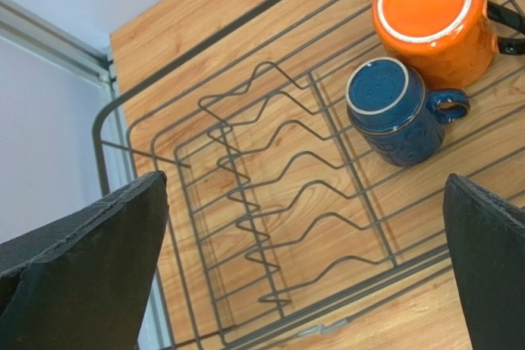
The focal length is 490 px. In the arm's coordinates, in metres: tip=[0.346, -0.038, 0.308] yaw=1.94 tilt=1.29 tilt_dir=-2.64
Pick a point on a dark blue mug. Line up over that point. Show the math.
Dark blue mug: pixel (394, 112)
Going straight down, the gripper lands at: (459, 275)
Error right in the picture ≈ -0.019 m
Error up in the picture ≈ 0.104 m
Picture right, in the arm's axes = (cos(yaw), sin(yaw)) = (cos(1.94), sin(1.94)) = (-0.361, 0.933)
Picture up, in the arm's axes = (-sin(yaw), cos(yaw)) = (-0.933, -0.361)
Move = error right · picture right + error up · picture up = -0.019 · (-0.361, 0.933) + 0.104 · (-0.933, -0.361) = (-0.090, -0.055) m
Target = tip + move = (0.346, -0.038) + (-0.090, -0.055) = (0.256, -0.093) m
Length of the move = √((-0.090)² + (-0.055)²) = 0.105 m
Lined up already (within 0.02 m)? 0.105 ≥ 0.02, so no
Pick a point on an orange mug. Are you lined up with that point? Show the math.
Orange mug: pixel (431, 19)
Going straight down, the gripper lands at: (459, 275)
Error right in the picture ≈ 0.015 m (measured parallel to the ground, though from here the point appears left of the landing spot)
Error up in the picture ≈ 0.169 m
Picture right, in the arm's axes = (cos(yaw), sin(yaw)) = (cos(1.94), sin(1.94)) = (-0.361, 0.933)
Picture up, in the arm's axes = (-sin(yaw), cos(yaw)) = (-0.933, -0.361)
Move = error right · picture right + error up · picture up = 0.015 · (-0.361, 0.933) + 0.169 · (-0.933, -0.361) = (-0.163, -0.047) m
Target = tip + move = (0.346, -0.038) + (-0.163, -0.047) = (0.183, -0.085) m
Length of the move = √((-0.163)² + (-0.047)²) = 0.170 m
Lined up (within 0.02 m)? 0.170 ≥ 0.02, so no
